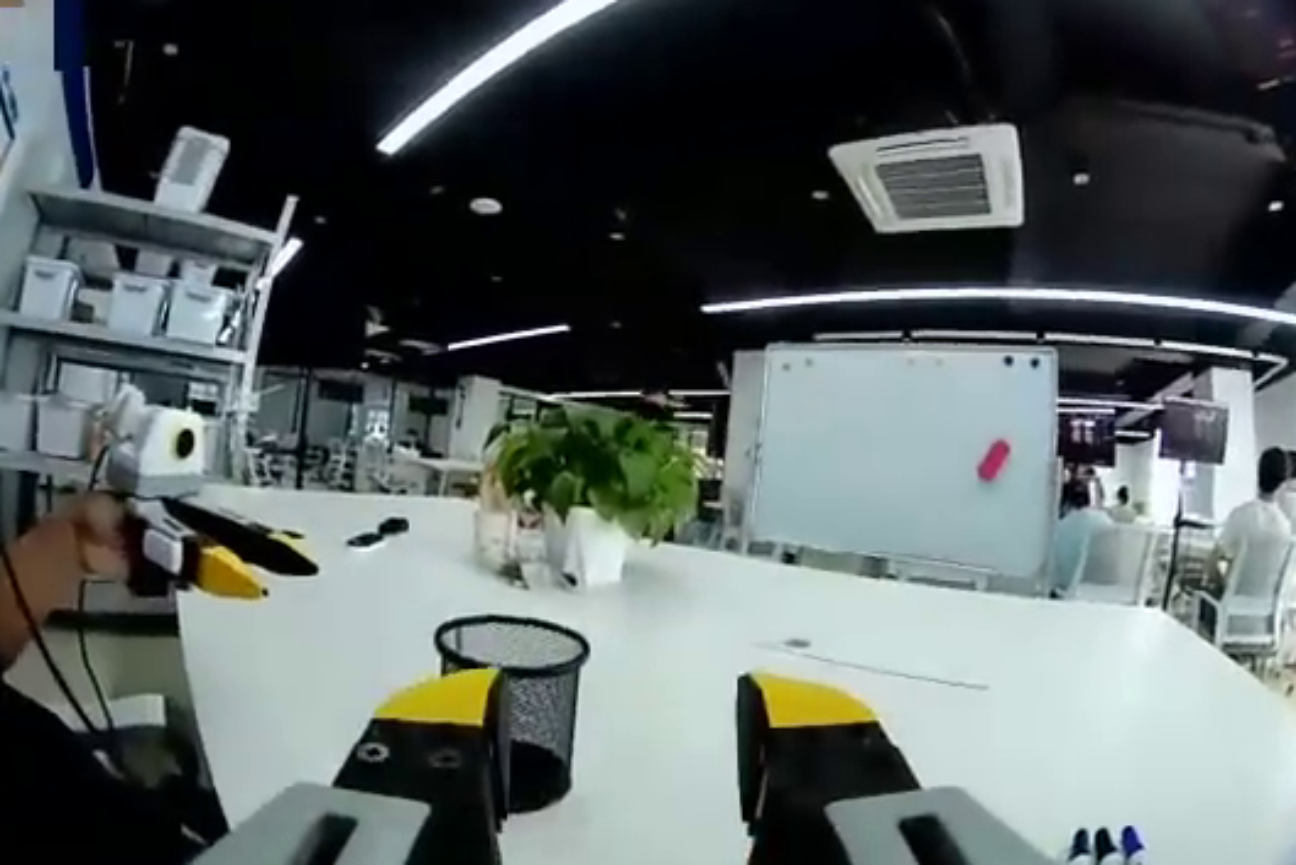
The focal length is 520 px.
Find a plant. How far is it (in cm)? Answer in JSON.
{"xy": [618, 464], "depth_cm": 79.5}
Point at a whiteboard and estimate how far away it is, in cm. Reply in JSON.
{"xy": [878, 432], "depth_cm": 129.6}
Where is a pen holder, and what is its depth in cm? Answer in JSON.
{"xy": [542, 672], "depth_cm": 23.8}
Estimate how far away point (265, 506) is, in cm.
114.4
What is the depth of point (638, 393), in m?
5.551
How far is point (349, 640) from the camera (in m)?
0.450
